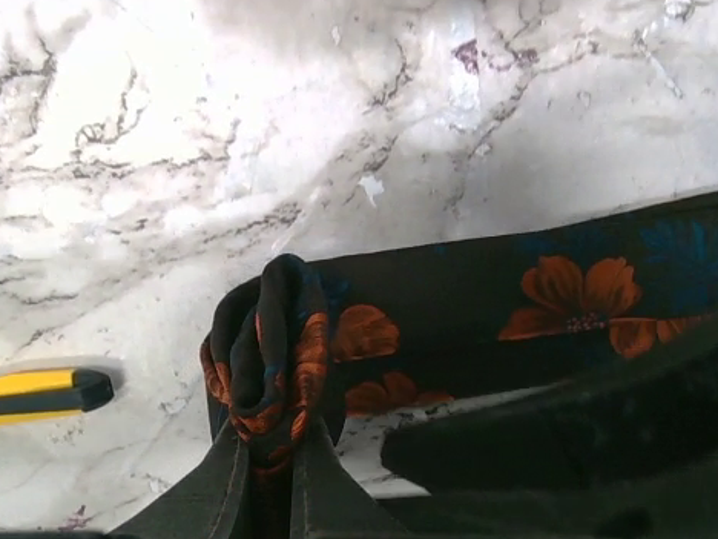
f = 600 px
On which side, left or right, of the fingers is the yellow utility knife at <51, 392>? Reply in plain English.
The yellow utility knife is positioned to the gripper's left.

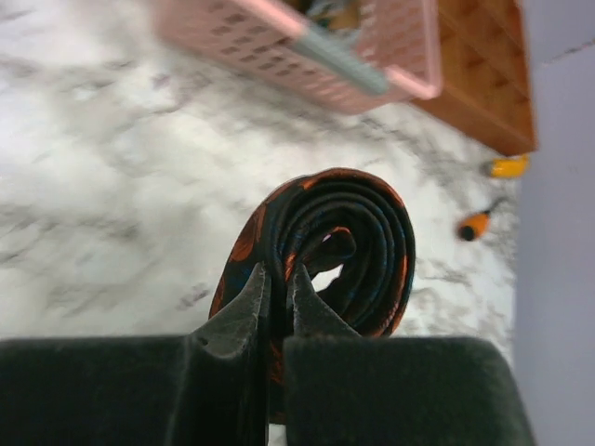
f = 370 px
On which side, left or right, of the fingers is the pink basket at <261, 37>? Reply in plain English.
The pink basket is positioned to the gripper's left.

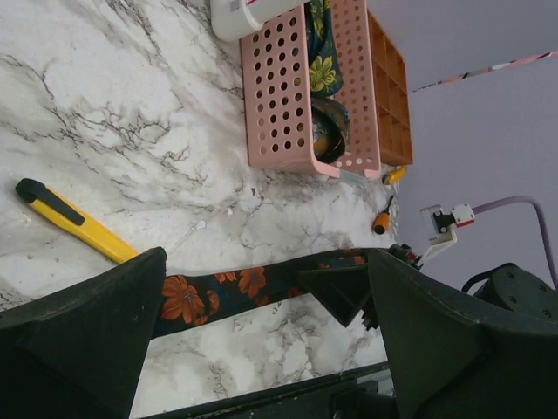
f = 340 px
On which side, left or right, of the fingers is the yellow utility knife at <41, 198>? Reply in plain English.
The yellow utility knife at <41, 198> is positioned to the gripper's left.

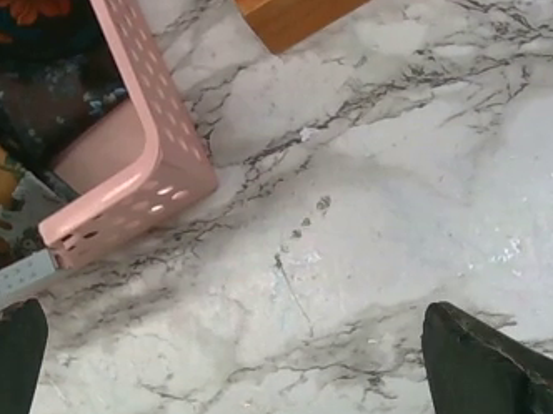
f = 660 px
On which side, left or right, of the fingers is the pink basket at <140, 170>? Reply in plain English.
The pink basket is positioned to the gripper's left.

